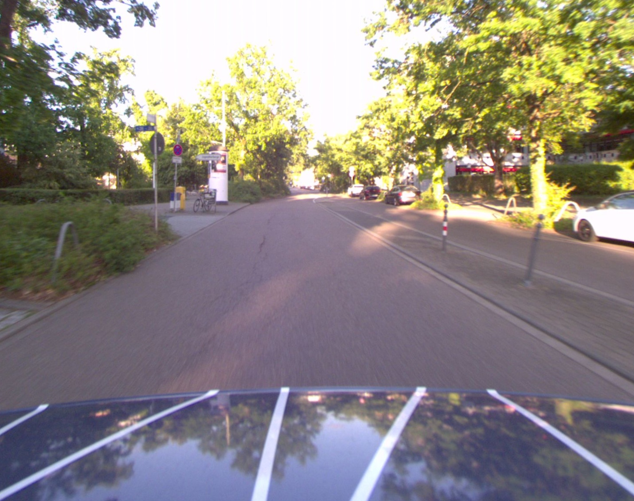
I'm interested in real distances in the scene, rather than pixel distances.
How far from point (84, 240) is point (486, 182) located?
40177 mm

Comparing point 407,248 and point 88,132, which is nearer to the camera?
point 407,248

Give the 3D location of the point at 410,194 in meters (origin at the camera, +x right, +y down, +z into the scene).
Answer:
(6.41, -4.01, 28.64)

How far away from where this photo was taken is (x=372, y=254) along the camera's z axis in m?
9.69

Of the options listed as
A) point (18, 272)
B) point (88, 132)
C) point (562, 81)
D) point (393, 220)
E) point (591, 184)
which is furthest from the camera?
point (88, 132)

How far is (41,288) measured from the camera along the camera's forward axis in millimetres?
5489

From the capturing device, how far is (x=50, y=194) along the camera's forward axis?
19576mm

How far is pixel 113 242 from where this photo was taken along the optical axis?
712 centimetres

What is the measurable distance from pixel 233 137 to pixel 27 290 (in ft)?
123

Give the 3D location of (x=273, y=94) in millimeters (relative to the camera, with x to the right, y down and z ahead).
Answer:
(-4225, -14432, 35429)

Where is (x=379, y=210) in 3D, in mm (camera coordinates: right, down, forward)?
(3678, -2557, 24894)

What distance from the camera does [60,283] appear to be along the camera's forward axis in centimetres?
614

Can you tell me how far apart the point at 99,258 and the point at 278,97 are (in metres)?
33.1

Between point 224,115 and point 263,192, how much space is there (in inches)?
496

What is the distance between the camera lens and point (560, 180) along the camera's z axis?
27634 millimetres

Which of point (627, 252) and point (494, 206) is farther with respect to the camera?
point (494, 206)

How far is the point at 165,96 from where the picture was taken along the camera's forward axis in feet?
221

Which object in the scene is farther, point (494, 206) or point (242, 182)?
point (242, 182)

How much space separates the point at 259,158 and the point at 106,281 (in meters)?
42.9

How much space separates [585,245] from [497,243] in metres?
2.20

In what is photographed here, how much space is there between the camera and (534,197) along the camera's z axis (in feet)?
51.5

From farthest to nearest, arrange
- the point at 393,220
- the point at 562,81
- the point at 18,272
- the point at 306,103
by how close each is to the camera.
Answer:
the point at 306,103, the point at 393,220, the point at 562,81, the point at 18,272

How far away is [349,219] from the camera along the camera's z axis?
59.6 feet
